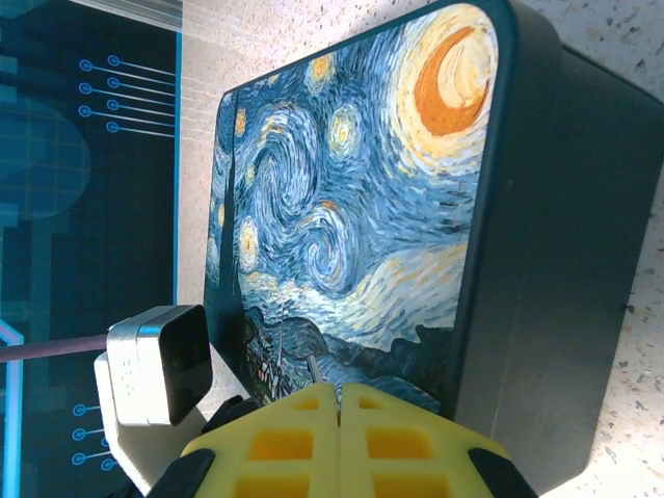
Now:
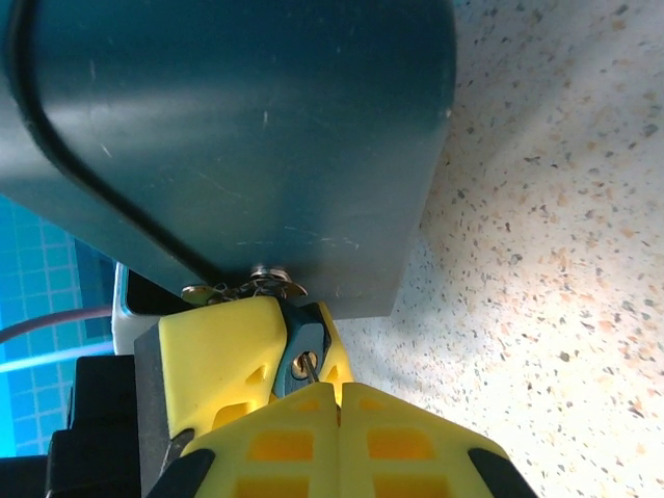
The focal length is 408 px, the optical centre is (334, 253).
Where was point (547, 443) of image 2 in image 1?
out of view
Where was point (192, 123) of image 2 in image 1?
moved
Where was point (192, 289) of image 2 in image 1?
moved
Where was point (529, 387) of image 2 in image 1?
hidden
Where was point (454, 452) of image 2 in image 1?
on the gripper
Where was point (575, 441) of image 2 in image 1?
out of view
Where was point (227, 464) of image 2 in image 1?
on the gripper
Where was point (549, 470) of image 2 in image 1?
out of view
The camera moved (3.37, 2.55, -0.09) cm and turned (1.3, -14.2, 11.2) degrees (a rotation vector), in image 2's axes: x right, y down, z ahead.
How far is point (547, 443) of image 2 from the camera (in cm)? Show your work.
Same point in image 1: out of view, so can't triangulate
Estimated depth ≈ 14.6 cm
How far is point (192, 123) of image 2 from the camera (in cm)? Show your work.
Same point in image 1: it moved, so can't triangulate
Estimated depth ≈ 5.4 cm
